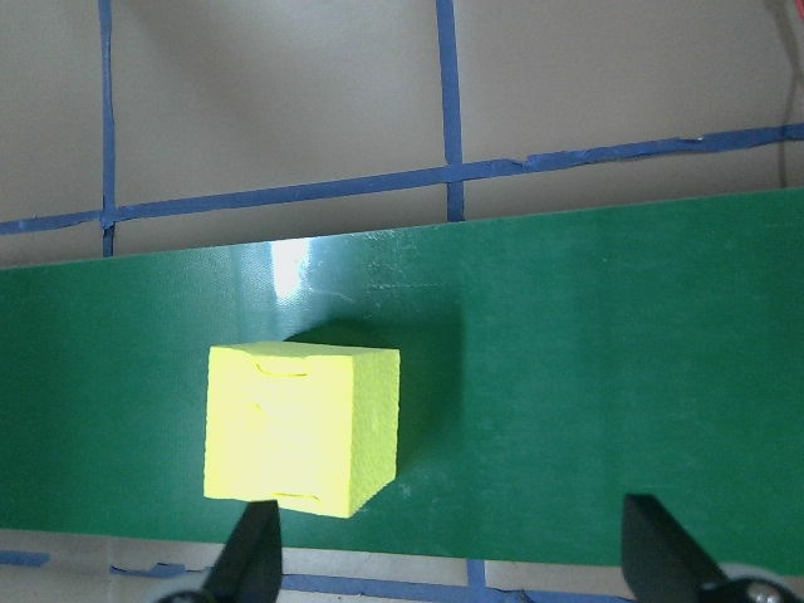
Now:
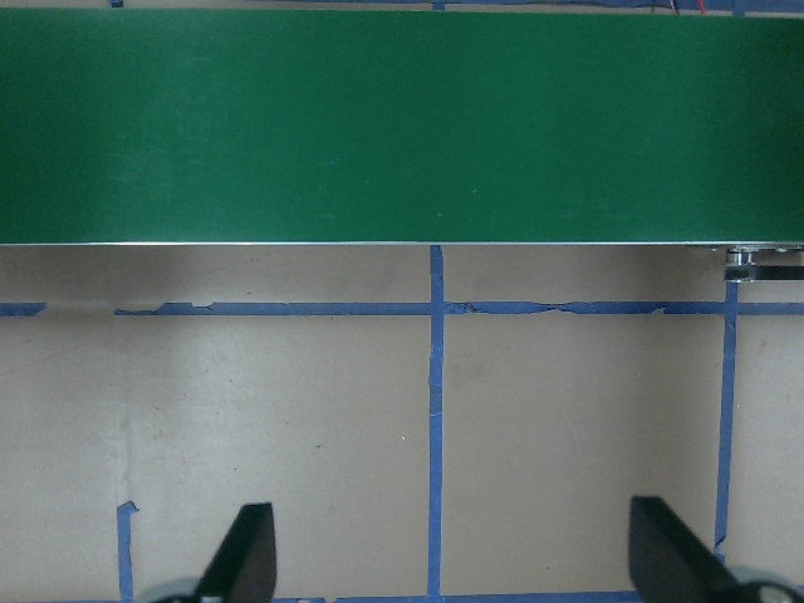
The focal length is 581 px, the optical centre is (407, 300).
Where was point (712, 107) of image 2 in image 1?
out of view
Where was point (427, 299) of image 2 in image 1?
[463, 582]
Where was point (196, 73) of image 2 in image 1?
[138, 332]
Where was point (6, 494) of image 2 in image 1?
out of view
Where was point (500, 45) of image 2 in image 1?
[509, 267]
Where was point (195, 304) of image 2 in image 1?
[188, 567]
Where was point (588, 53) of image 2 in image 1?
[651, 267]
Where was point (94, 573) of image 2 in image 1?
out of view
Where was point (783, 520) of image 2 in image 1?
out of view
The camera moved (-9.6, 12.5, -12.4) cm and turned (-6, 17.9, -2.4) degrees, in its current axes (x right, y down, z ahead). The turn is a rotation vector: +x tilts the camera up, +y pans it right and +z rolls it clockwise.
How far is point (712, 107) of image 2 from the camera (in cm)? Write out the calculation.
In image 1: out of view, so can't triangulate
Depth by eye ≈ 38.8 cm
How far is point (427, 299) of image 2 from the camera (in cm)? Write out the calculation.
In image 1: (463, 582)
Lens distortion: small
With the camera's turn undone = (463, 582) rotated by (6, -17.9, 2.4) degrees = (270, 513)
Shift in y = 513 - 299 = 214 px
Pixels from centre = 513 - 300 = 213 px
Depth = (focal length · move down - pixels from centre · move ahead) / shift = (581 · 12.5 - 213 · (-12.4)) / 214 = (7262.5 - (-2641.2)) / 214 = 9903.7 / 214 = 46.3 cm
